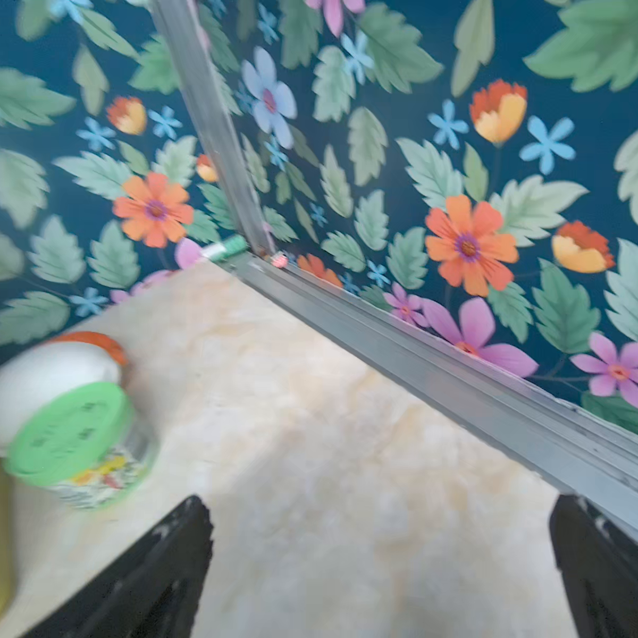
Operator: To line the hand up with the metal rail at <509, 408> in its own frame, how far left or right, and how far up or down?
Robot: In the tool frame, pointing the fingers straight at the metal rail at <509, 408> calls for a shift of 10.7 centimetres right and 10.5 centimetres down.
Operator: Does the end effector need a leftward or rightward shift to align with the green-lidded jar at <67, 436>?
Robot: Looks like left.
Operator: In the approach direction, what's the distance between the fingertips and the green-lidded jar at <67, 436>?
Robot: Around 10.9 centimetres to go.
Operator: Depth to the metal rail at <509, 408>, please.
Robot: 28.5 centimetres.
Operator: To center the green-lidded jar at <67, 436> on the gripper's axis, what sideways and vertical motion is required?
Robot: The gripper should go 20.1 centimetres left and 8.4 centimetres down.
